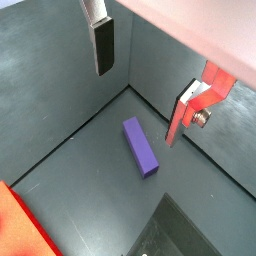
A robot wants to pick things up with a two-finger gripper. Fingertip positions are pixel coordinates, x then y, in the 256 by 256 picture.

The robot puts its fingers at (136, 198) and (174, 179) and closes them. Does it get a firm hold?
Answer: No

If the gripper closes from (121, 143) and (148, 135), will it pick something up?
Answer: Yes

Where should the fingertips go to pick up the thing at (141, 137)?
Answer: [[127, 154], [150, 142]]

